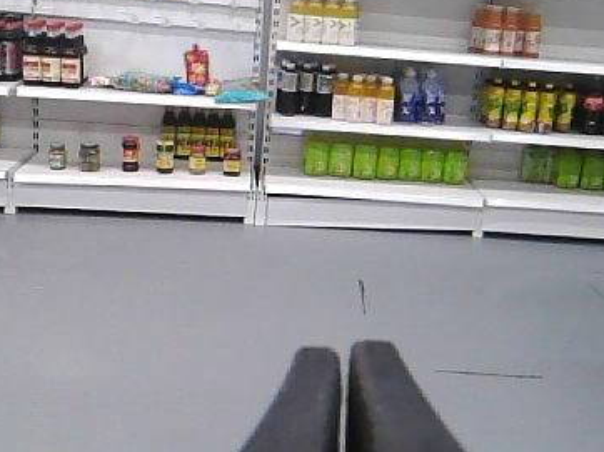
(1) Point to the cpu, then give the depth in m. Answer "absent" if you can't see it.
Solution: absent
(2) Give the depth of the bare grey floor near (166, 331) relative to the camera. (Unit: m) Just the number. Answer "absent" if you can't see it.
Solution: 2.37
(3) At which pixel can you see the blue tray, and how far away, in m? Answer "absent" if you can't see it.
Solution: absent
